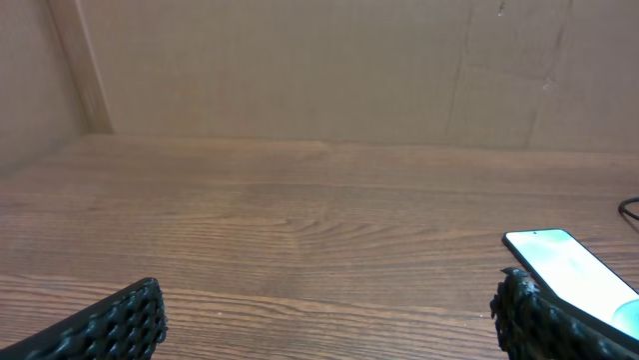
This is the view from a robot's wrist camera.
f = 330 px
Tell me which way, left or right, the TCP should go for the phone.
right
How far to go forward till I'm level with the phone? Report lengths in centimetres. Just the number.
17.9
